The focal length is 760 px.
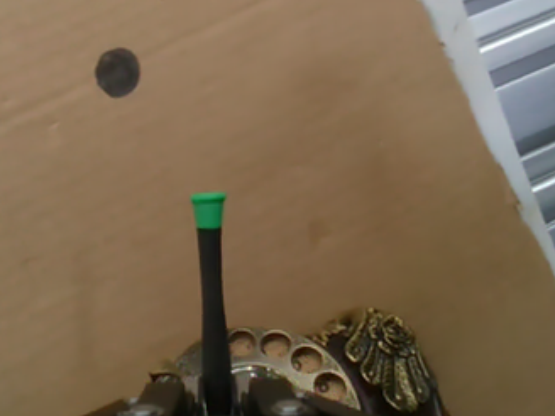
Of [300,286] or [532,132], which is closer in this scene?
[300,286]

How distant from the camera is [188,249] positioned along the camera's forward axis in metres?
0.361

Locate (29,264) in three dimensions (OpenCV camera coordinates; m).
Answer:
(-0.112, 0.026, 0.342)

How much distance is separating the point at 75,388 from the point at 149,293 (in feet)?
0.178

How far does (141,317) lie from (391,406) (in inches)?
4.68

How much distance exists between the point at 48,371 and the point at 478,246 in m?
0.223

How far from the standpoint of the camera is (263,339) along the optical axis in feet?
1.006

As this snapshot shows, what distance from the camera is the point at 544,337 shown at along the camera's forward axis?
1.366 feet

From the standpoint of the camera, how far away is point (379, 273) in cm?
38.8

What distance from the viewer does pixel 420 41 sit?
394 millimetres

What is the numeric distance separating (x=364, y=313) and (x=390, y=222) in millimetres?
51

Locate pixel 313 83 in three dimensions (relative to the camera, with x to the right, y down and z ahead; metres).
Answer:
(0.018, -0.061, 0.377)

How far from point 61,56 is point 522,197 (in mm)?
248

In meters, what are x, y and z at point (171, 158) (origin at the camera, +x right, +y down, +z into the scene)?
(-0.050, -0.024, 0.358)

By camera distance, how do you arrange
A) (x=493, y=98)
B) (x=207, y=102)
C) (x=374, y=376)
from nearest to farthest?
(x=374, y=376), (x=207, y=102), (x=493, y=98)

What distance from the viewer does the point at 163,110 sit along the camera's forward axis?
1.169ft

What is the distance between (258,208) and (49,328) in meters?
0.112

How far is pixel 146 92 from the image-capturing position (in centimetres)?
35.4

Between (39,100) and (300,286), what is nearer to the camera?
(39,100)

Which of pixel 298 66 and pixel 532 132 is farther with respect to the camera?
pixel 532 132

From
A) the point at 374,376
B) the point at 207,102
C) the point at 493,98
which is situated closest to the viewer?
the point at 374,376

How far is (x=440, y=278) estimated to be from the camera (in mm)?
398

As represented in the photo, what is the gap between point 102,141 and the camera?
34.9 centimetres
